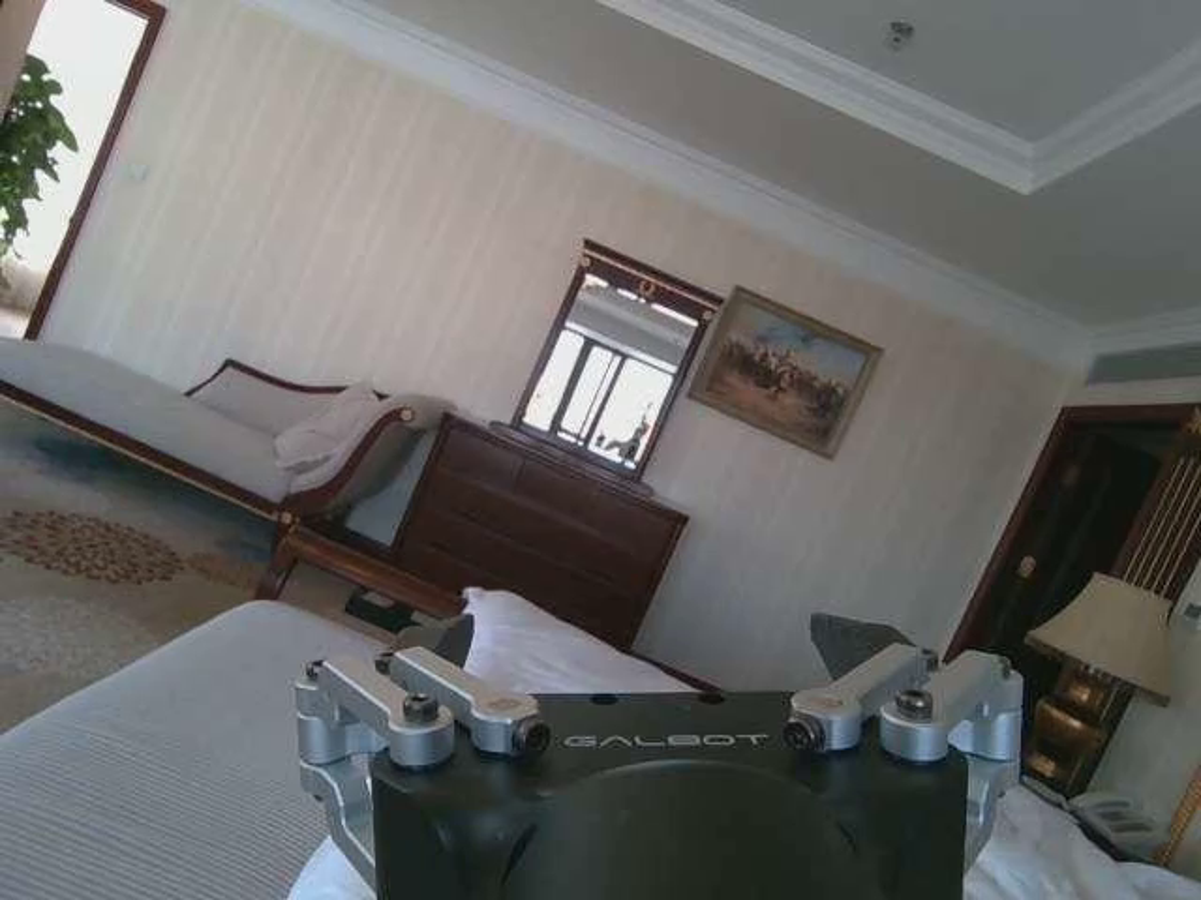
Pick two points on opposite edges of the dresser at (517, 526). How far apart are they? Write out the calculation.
Actual span ≈ 114.1 cm
Edges: (417, 485), (656, 583)
Span in the image = √((656 − 417)² + (583 − 485)²) = 258 px
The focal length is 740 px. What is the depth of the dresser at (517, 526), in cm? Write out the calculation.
Depth = focal length × actual span ÷ span in the image = 740 × 114.1 ÷ 258 = 327.3 cm
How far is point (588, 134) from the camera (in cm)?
362.5
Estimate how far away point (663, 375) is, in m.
3.67
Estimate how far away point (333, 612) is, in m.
2.92
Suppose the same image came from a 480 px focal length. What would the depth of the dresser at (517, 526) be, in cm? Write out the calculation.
Depth = focal length × actual span ÷ span in the image = 480 × 114.1 ÷ 258 = 212.3 cm
